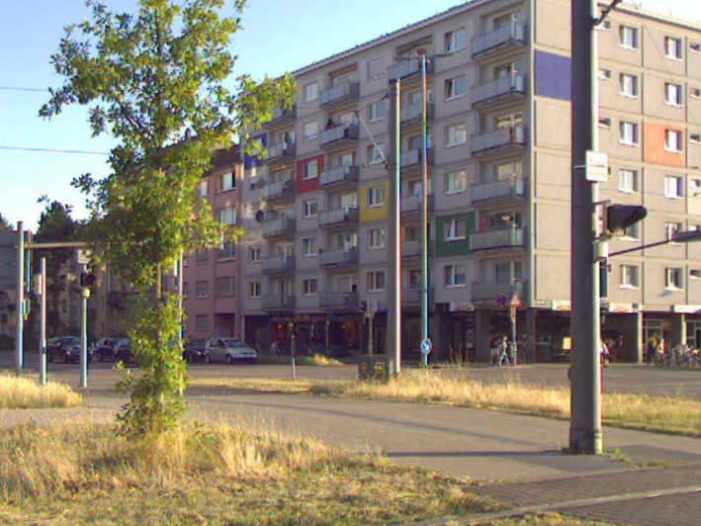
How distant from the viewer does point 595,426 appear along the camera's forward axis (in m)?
14.4

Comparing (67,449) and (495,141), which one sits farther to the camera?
(495,141)

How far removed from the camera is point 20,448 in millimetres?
10018

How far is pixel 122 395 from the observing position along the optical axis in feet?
32.7

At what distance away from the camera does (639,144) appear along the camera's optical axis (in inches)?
2520

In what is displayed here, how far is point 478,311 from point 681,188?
16.4 meters

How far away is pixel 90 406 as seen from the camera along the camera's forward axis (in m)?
14.8

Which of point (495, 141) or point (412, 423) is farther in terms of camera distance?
point (495, 141)

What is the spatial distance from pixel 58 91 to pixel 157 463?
149 inches

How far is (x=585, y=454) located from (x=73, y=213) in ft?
21.1

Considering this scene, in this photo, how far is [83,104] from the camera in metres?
9.77

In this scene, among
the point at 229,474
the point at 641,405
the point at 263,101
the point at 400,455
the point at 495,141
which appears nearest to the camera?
the point at 229,474

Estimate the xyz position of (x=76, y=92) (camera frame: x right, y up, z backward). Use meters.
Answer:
(-2.82, 1.69, -9.81)

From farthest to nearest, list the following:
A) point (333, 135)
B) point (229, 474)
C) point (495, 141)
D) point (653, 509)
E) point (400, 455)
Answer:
point (333, 135)
point (495, 141)
point (400, 455)
point (229, 474)
point (653, 509)

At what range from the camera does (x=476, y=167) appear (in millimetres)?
60762

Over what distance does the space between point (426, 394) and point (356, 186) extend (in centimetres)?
5065

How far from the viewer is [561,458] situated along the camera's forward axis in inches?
442

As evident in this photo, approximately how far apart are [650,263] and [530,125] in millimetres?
12786

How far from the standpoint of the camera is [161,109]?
32.8 feet

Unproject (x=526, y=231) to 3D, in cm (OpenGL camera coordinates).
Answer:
(965, 164, -5743)

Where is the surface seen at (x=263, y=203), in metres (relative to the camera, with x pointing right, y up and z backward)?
(-7.10, 4.59, -78.01)

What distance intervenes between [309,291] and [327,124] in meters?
11.8

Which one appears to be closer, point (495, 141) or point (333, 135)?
point (495, 141)
